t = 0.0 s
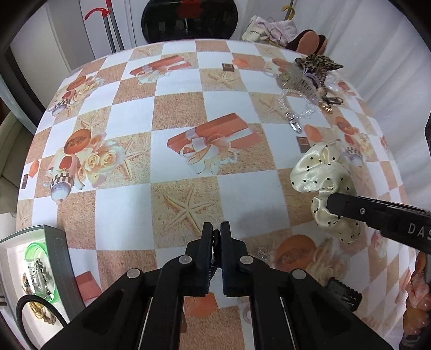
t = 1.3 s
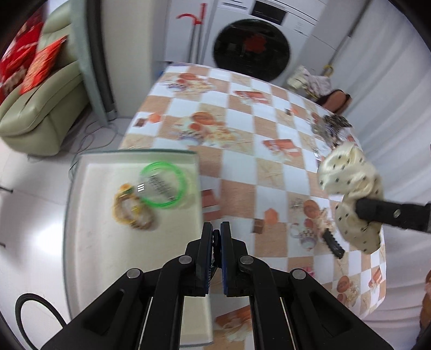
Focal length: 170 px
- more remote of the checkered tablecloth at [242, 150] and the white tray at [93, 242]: The checkered tablecloth
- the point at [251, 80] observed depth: 46.8 cm
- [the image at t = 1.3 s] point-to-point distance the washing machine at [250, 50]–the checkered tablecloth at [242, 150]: 88.1 cm
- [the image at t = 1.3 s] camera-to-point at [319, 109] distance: 50.7 cm
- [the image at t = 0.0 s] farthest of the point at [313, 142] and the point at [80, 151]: The point at [313, 142]
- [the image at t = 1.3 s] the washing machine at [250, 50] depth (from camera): 80.7 cm
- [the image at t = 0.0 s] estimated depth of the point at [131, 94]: 20.2 cm
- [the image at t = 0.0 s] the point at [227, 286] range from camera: 6.3 cm
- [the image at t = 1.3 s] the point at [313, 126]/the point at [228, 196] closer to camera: The point at [228, 196]
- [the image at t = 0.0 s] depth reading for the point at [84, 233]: 12.8 cm
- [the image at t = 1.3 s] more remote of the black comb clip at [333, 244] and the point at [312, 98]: The point at [312, 98]
